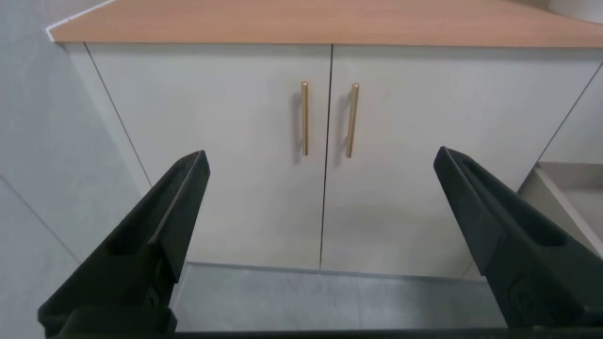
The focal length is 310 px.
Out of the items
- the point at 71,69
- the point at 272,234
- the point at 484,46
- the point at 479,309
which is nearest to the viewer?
the point at 484,46

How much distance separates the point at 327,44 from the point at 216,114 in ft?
0.78

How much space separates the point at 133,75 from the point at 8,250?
32.4 cm

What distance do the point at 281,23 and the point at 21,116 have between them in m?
0.42

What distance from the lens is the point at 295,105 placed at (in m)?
0.54

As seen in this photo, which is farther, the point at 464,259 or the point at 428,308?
the point at 428,308

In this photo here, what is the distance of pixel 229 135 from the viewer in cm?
59.4

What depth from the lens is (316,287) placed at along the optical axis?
0.96 metres

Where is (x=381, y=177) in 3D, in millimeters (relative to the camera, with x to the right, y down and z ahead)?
(173, 7, 638)

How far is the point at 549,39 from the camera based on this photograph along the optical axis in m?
0.43

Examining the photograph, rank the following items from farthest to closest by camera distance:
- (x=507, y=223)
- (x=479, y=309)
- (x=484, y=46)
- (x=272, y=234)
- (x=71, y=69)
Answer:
(x=479, y=309) → (x=272, y=234) → (x=71, y=69) → (x=484, y=46) → (x=507, y=223)

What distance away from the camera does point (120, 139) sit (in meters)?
0.63

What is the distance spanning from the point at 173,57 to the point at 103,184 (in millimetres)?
308

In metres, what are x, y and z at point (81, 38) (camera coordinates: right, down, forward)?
(-0.349, -0.219, 0.478)

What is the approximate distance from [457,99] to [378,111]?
0.13 m

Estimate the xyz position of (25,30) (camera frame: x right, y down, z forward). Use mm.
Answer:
(-404, -214, 442)

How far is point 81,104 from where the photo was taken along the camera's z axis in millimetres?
544

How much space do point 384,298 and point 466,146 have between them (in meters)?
0.58

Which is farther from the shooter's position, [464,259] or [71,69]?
[464,259]

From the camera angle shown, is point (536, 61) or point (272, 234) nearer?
point (536, 61)

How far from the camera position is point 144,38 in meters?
0.47

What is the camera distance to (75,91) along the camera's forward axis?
52.9 cm

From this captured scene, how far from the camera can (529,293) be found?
7.4 centimetres
